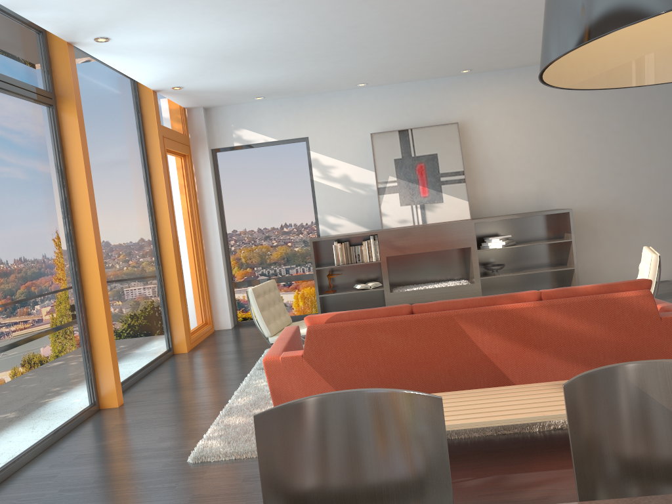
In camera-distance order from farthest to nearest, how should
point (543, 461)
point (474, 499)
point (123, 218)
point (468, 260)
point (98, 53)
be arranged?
point (468, 260)
point (123, 218)
point (98, 53)
point (543, 461)
point (474, 499)

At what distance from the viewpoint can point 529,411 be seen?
9.52 feet

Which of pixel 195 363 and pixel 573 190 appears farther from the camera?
pixel 573 190

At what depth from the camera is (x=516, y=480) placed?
9.66ft

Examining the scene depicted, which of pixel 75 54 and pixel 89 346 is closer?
pixel 89 346

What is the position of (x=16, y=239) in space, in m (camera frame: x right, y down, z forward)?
(-2.31, -0.05, 4.20)

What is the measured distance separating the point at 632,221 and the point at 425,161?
300cm

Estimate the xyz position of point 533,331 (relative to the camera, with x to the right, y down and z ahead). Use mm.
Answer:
(1154, 496, 3405)

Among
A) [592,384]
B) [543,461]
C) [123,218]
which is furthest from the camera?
[123,218]

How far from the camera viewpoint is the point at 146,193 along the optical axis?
6.81m

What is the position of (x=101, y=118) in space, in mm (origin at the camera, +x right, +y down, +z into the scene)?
(-2351, -1287, 5832)

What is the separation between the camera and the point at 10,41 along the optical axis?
4.42m

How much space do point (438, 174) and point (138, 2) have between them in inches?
184

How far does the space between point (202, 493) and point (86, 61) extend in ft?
14.2

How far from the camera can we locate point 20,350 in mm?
4102

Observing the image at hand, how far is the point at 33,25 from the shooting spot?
470cm

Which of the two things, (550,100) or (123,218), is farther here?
(550,100)

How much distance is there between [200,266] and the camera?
8.09 meters

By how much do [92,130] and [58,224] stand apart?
4.06ft

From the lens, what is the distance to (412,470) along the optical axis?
1501 millimetres

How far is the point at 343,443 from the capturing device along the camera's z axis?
1.56m

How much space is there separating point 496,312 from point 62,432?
337cm

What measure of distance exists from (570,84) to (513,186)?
294 inches
